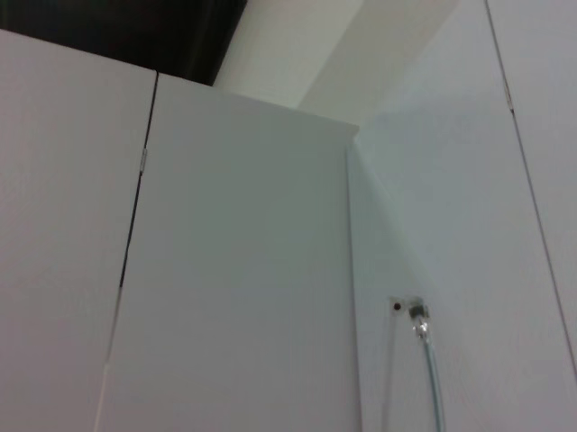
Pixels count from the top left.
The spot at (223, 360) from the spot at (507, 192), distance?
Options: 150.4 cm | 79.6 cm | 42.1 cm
42.1 cm
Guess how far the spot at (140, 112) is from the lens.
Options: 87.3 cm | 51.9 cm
87.3 cm
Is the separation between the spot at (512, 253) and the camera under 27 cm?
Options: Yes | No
No
